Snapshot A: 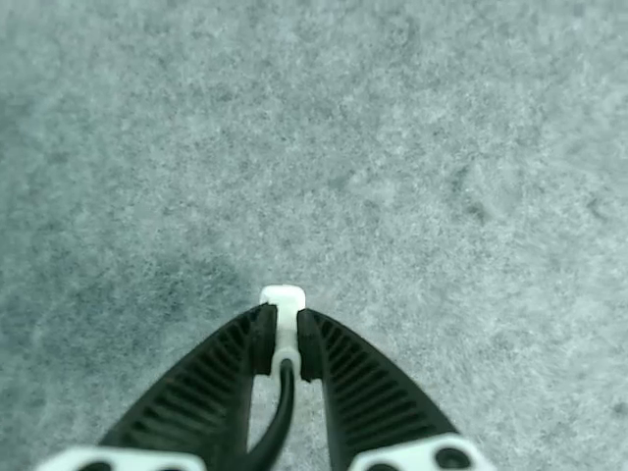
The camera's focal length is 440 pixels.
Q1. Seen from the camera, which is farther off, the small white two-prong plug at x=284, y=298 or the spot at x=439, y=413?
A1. the small white two-prong plug at x=284, y=298

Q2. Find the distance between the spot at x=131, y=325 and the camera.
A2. 17.1cm

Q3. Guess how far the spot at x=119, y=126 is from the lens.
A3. 16.5cm

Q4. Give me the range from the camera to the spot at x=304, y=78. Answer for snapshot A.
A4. 16.8cm

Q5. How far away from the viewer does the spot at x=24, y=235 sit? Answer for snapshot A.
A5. 16.5cm

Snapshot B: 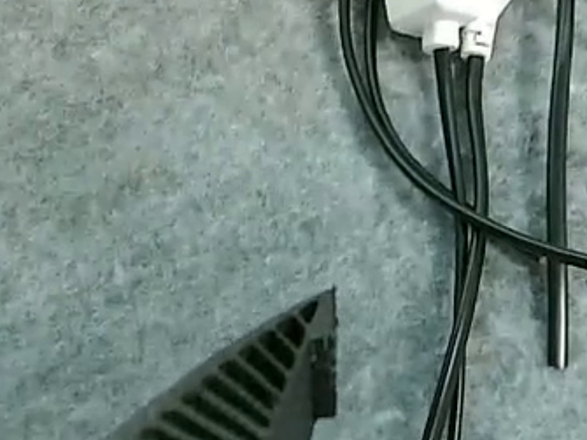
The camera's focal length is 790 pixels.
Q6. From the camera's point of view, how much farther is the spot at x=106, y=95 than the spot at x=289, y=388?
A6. 14.6cm

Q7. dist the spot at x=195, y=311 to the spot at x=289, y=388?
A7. 11.7cm

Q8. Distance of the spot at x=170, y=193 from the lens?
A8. 23.7cm

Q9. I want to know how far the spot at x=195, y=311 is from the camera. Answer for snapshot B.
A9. 22.2cm

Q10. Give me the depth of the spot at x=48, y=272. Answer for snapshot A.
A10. 16.7cm

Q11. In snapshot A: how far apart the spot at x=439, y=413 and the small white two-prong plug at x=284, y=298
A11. 6.9cm

